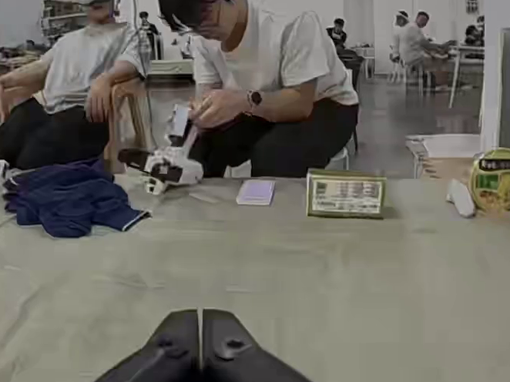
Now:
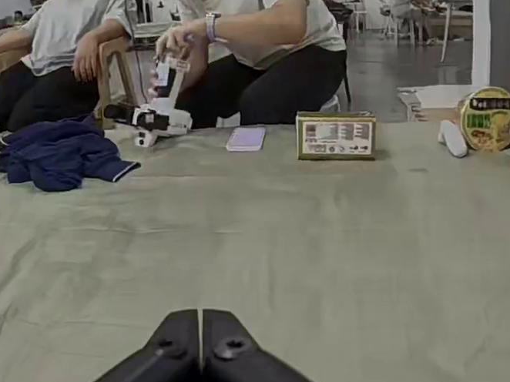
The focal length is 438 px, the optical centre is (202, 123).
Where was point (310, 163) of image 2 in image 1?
[319, 221]
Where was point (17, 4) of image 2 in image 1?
[29, 33]
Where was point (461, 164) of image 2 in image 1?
[469, 224]
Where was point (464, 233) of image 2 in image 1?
[469, 298]
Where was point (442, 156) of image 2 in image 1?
[450, 216]
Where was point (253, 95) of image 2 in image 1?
[265, 148]
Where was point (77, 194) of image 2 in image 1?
[86, 242]
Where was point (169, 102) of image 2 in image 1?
[182, 152]
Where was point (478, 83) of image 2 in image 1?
[487, 140]
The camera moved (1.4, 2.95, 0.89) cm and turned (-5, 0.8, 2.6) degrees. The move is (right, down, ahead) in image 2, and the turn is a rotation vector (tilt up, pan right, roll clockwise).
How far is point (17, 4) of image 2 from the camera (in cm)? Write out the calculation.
Same point in image 1: (29, 33)
Lens distortion: too large to triangulate
Depth ≈ 937.0 cm
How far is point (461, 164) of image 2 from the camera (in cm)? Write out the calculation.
Same point in image 1: (469, 224)
Lens distortion: too large to triangulate
Depth ≈ 73.9 cm
